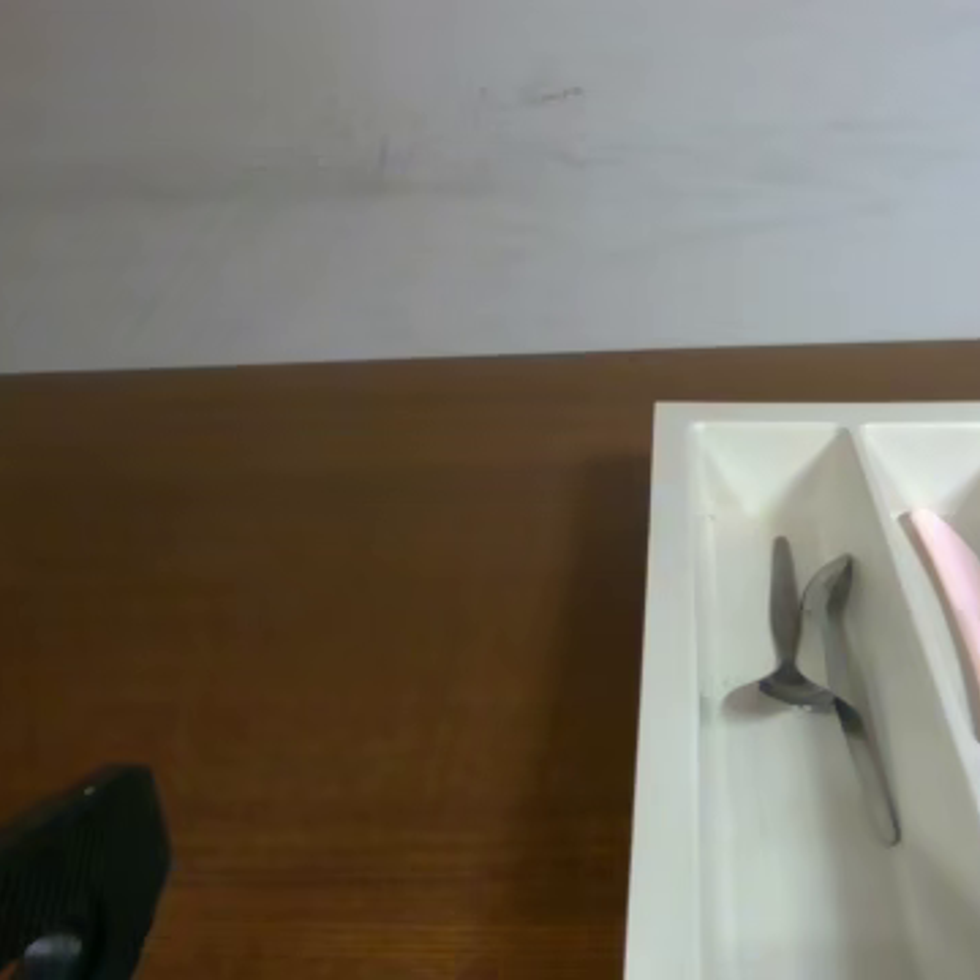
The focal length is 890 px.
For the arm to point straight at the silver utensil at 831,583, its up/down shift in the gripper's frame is 0.127 metres down.
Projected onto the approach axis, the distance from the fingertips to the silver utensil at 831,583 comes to 0.248 metres.
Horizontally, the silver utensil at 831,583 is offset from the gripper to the right.
